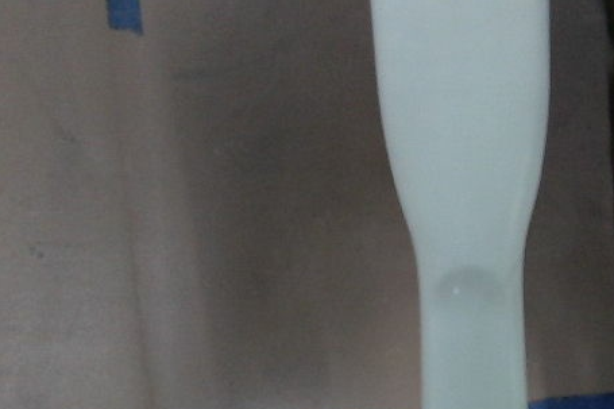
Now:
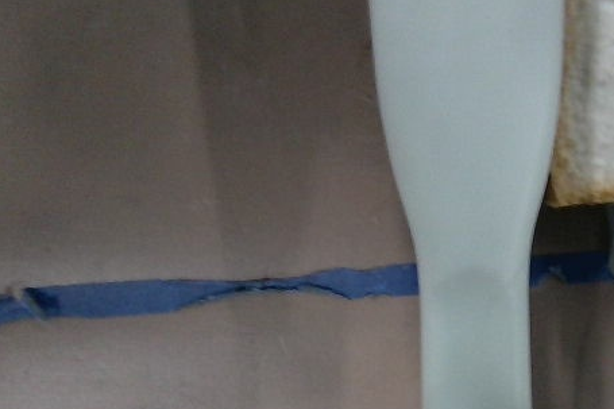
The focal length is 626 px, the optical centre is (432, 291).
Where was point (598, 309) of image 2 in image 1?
out of view
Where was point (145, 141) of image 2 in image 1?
[354, 305]
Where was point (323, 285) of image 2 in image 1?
out of view
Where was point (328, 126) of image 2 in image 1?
hidden
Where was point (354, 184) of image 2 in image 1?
hidden
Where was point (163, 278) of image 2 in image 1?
out of view
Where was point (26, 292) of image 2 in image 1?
out of view
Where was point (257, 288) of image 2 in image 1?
out of view
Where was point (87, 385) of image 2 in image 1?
out of view
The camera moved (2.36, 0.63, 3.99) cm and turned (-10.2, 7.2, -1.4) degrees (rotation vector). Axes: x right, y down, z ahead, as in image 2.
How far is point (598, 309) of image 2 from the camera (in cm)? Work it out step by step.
In image 1: out of view, so can't triangulate
Depth by eye ~ 20.2 cm
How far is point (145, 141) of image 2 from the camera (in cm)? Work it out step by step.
In image 1: (354, 305)
Lens distortion: small
With the camera's turn undone = (354, 305) rotated by (10.2, -7.2, 1.4) degrees = (272, 189)
Parallax in x = 272 - 145 = 127 px
Pixels from centre = 272 - 432 = -160 px
Depth = (focal length * move right - pixels from centre * move ahead) / parallax = (626 * 2.36 - (-160) * 3.99) / 127 = (1477.36 - (-638.4)) / 127 = 2115.76 / 127 = 16.7 cm
